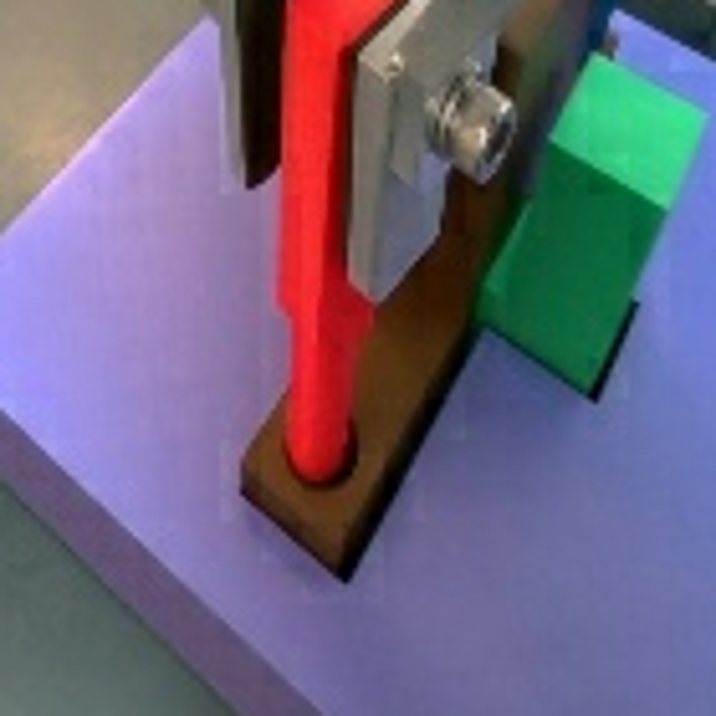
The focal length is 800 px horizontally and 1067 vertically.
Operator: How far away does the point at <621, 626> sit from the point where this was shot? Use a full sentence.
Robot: The point at <621, 626> lies at roughly 20 cm from the camera.
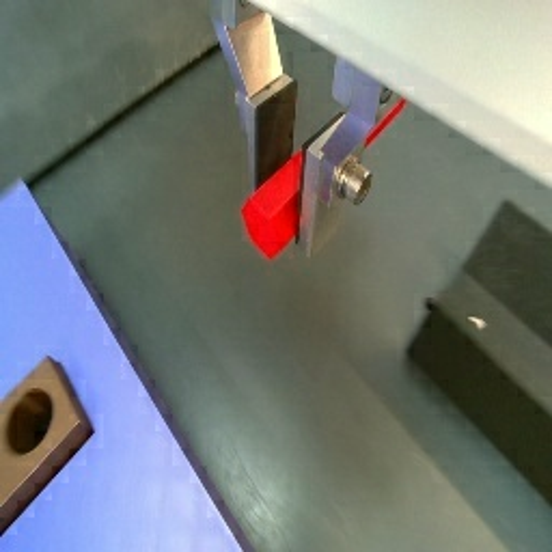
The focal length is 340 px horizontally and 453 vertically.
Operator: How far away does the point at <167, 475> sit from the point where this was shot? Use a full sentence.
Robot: The point at <167, 475> lies at roughly 13 cm from the camera.
